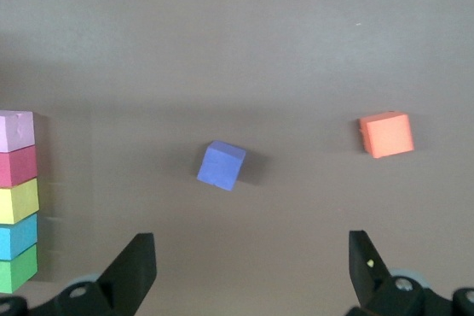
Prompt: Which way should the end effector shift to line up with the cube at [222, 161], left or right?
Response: Pretty sure it's left.

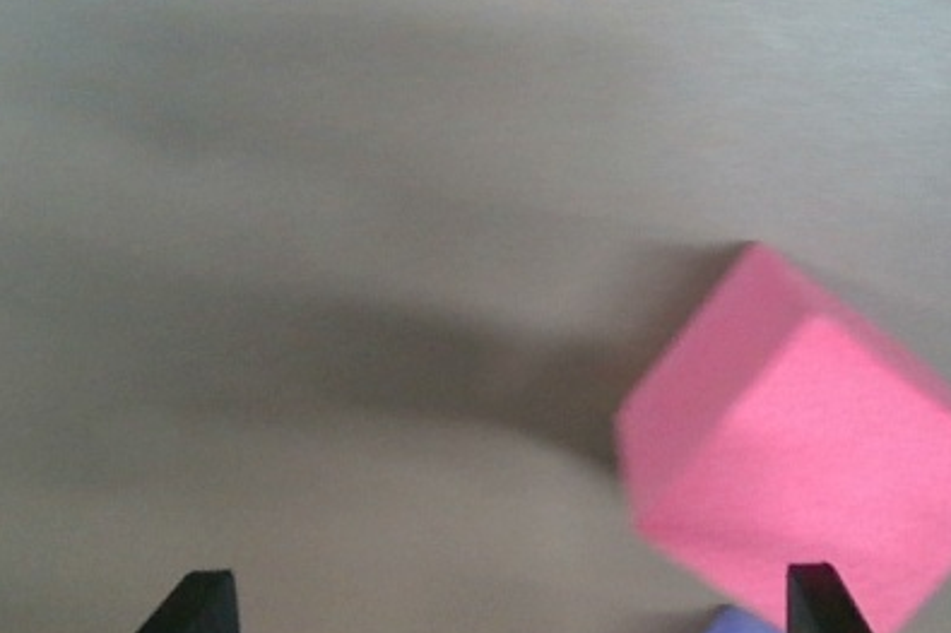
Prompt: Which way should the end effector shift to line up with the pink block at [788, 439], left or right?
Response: Pretty sure it's right.

